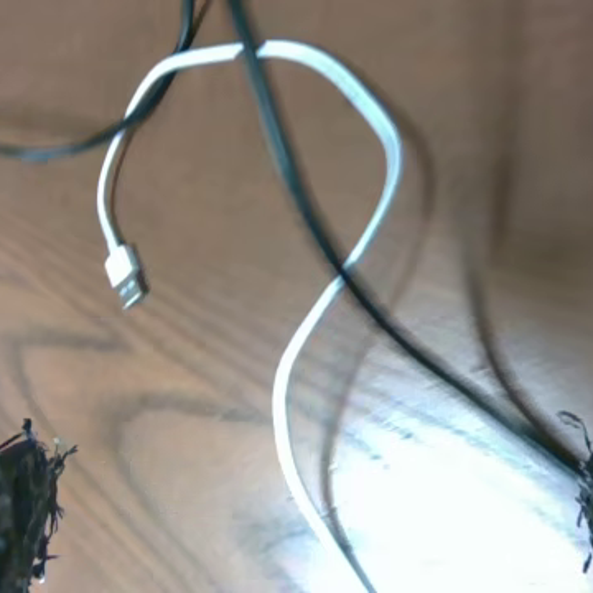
Operator: need to line the fingers up with the small white plug at (122,262), which way, left or right? Return JSON.
Robot: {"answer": "left"}
Operator: The small white plug at (122,262): how far in front of the fingers, along the direction the hand points? (Unit: centimetres) Return JSON.
Robot: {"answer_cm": 16.1}
